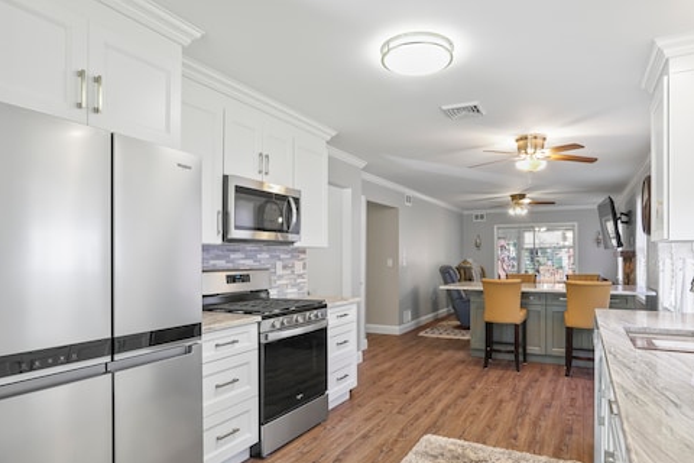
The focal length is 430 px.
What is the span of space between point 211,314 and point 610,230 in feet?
18.3

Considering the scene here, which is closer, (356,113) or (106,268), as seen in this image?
(106,268)

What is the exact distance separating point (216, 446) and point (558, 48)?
9.57ft

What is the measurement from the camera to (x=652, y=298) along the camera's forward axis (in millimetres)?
3977

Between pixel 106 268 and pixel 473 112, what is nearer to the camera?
pixel 106 268

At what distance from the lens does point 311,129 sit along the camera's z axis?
3.86 meters

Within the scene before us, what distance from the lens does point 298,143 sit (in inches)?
146

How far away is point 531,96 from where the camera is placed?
3.11 meters

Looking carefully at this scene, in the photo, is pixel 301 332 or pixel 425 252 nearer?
pixel 301 332

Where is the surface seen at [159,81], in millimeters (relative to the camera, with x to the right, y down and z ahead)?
(-906, -728, 2233)

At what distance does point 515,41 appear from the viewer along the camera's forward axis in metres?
2.33

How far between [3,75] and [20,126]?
0.27m

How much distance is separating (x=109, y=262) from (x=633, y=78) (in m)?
3.16

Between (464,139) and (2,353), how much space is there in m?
3.85

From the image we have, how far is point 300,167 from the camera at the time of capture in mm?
3708

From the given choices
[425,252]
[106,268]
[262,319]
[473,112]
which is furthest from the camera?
[425,252]

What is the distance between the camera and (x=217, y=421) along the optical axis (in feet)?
7.93

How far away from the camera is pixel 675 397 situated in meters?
1.06

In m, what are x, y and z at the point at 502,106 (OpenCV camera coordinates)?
(1.21, -0.96, 3.32)

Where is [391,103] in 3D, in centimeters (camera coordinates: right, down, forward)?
(35, -98, 336)

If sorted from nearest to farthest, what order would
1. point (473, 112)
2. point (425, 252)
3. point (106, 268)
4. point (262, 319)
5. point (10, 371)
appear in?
point (10, 371) → point (106, 268) → point (262, 319) → point (473, 112) → point (425, 252)

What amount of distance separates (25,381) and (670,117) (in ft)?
10.0

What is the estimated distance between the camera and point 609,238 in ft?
20.4
